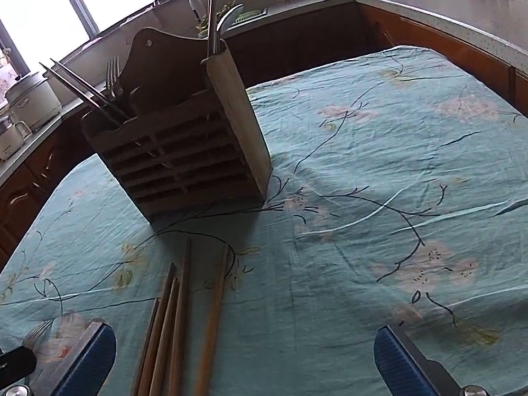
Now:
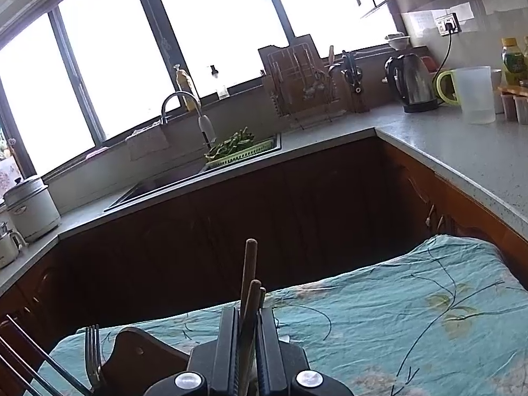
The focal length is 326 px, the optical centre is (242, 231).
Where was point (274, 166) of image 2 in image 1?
[261, 27]
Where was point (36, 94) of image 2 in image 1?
[27, 3]
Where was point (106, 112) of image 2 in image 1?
[98, 6]
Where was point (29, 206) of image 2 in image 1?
[31, 98]
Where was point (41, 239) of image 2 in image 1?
[45, 125]
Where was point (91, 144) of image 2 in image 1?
[85, 37]
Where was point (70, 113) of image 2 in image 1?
[62, 13]
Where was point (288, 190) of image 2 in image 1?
[274, 48]
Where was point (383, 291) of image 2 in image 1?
[343, 72]
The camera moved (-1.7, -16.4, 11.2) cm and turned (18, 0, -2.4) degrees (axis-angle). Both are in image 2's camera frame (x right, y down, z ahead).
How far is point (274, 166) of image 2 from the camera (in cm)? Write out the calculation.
Same point in image 1: (261, 27)
Lens distortion: too large to triangulate
Depth by eye ~ 105.7 cm
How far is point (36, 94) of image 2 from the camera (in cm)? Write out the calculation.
Same point in image 1: (27, 3)
Lens distortion: too large to triangulate
Depth by eye ~ 168.6 cm
